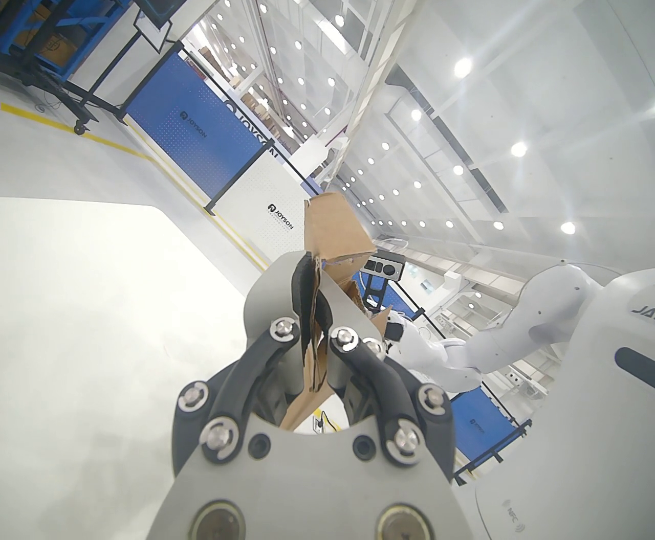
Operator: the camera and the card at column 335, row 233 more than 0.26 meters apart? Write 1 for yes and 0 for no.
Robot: 0
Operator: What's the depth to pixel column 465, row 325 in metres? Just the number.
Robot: 5.55
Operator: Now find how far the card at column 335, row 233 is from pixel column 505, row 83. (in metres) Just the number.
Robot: 4.37
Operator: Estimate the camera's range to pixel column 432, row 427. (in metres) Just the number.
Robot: 0.06
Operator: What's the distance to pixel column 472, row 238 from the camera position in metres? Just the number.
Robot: 5.90
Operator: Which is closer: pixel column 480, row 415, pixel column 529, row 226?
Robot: pixel column 480, row 415
